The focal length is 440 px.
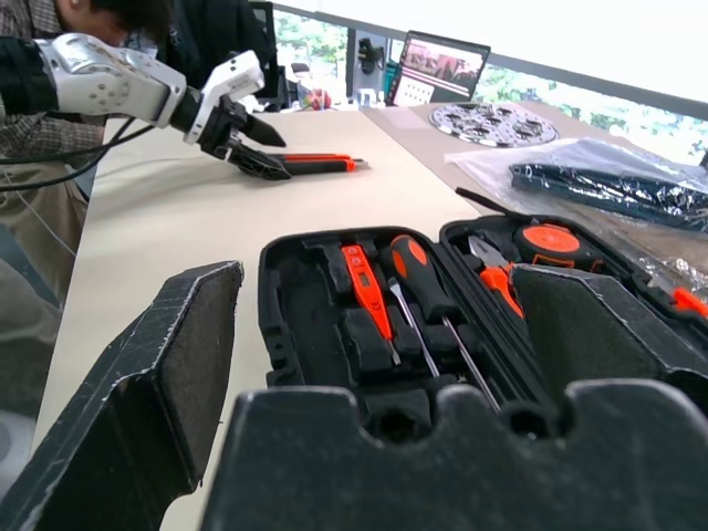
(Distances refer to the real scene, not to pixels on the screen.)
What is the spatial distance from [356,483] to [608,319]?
0.162ft

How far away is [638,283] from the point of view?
33.2 centimetres

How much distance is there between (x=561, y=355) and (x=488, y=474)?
1.84 inches

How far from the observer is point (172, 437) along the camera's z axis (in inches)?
2.47

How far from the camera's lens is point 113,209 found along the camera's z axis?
43.1 cm

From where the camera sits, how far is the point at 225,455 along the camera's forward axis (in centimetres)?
4.5

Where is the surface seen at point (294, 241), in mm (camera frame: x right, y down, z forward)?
(-43, -19, 355)

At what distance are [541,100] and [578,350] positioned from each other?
1040 mm

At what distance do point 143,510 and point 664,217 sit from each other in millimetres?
492

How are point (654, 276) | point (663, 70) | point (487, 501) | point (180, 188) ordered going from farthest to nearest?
point (663, 70)
point (180, 188)
point (654, 276)
point (487, 501)

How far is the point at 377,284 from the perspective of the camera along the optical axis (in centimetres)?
32.6

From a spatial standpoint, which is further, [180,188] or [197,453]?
[180,188]

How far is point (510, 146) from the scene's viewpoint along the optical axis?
663 millimetres

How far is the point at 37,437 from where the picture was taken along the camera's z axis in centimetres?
23.2

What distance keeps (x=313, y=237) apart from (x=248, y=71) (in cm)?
20.4

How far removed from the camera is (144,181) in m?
0.48

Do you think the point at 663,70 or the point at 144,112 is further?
the point at 663,70

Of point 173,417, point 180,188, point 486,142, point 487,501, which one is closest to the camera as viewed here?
point 487,501

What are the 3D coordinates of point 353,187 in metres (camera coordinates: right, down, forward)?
(0.006, -0.091, 0.511)

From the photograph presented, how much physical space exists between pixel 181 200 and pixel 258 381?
0.26 meters

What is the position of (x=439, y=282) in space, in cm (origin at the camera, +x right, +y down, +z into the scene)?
(7.0, 1.3, 33.4)

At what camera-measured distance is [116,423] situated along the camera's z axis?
0.06m

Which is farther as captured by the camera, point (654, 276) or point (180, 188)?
point (180, 188)
